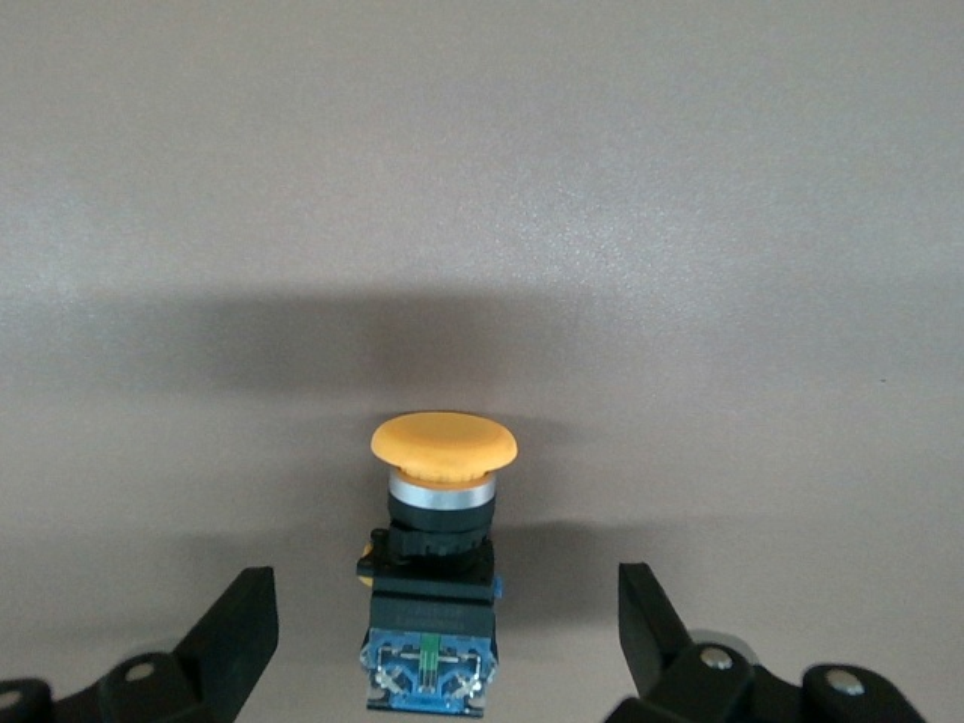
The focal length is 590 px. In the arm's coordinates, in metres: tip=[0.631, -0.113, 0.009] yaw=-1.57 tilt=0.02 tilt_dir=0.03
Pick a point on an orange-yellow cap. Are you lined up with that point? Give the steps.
Orange-yellow cap: pixel (446, 451)
Where the gripper would land: (447, 576)
Gap right in the image ≈ 0.000 m
Gap up in the image ≈ 0.037 m
Image right, in the arm's axes = (cos(yaw), sin(yaw)) = (cos(-1.57), sin(-1.57)) = (0.001, -1.000)
Image up, in the arm's axes = (-sin(yaw), cos(yaw)) = (1.000, 0.001)
Move = gap right × image right + gap up × image up = 0.000 × (0.001, -1.000) + 0.037 × (1.000, 0.001) = (0.037, 0.000) m
New position = tip + move = (0.631, -0.113) + (0.037, 0.000) = (0.668, -0.113) m
Distance to move = √(0.037² + 0.000²) = 0.037 m
Lined up (within 0.02 m)? 0.037 ≥ 0.02, so no
